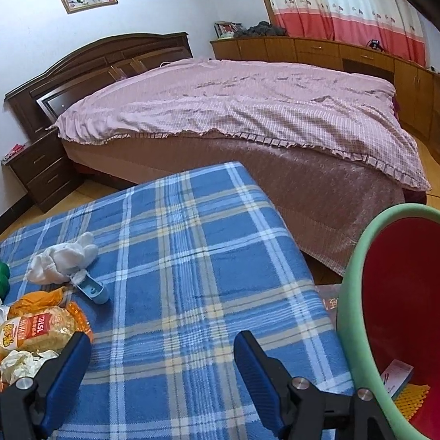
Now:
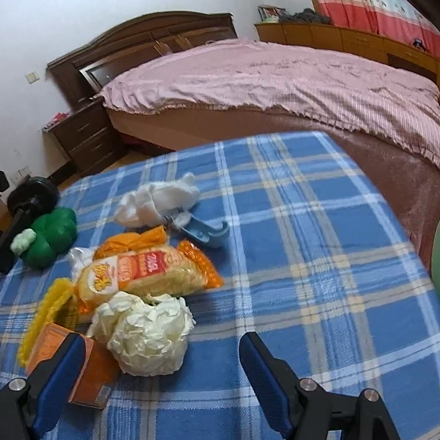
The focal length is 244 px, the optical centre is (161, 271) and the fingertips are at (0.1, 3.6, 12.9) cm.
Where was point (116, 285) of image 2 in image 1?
[16, 343]
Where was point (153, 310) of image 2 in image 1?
[33, 365]
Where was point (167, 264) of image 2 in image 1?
[50, 326]
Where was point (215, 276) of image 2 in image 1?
[89, 333]
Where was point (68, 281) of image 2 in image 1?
out of view
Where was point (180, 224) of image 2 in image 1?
[76, 282]
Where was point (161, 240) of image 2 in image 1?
[54, 302]
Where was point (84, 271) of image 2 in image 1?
[0, 328]
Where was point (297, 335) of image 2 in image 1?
[159, 384]
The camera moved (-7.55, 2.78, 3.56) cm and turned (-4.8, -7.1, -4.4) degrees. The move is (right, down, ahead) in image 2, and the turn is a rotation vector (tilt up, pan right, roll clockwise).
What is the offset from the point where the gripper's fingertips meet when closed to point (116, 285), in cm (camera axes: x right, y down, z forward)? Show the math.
Match in image 1: (16, 343)
Lens distortion: too large to triangulate
Depth by eye ~ 15.8 cm
Right of the camera = (x - centre x) * depth / focal length = (116 - 161) * 15.8 / 244 = -2.9 cm
Down from the camera = (y - centre y) * depth / focal length = (285 - 271) * 15.8 / 244 = 0.9 cm
From the fingertips = (right, down, depth) - fingertips = (-2.9, 0.9, 15.8) - (0.1, 3.6, 12.9) = (-3.0, -2.7, 2.9) cm
Between the fingers? no
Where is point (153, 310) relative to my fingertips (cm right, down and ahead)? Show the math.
Match in image 1: (33, 365)
Lens distortion: too large to triangulate
Depth by eye ~ 13.5 cm
Right of the camera = (x - centre x) * depth / focal length = (153 - 161) * 13.5 / 244 = -0.4 cm
Down from the camera = (y - centre y) * depth / focal length = (310 - 271) * 13.5 / 244 = 2.2 cm
From the fingertips = (right, down, depth) - fingertips = (-0.4, 2.2, 13.5) - (0.1, 3.6, 12.9) = (-0.5, -1.4, 0.6) cm
Between the fingers? maybe
